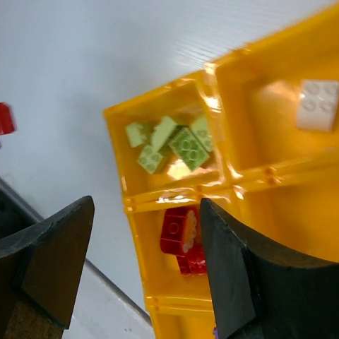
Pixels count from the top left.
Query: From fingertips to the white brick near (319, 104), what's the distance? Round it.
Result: 21 cm
